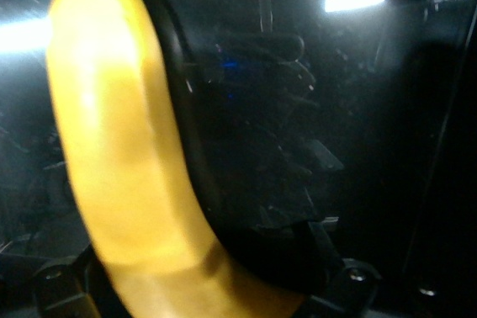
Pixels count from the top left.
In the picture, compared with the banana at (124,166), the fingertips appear lower.
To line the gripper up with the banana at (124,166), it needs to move 2.4 centimeters to the left.
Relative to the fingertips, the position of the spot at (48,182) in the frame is higher.
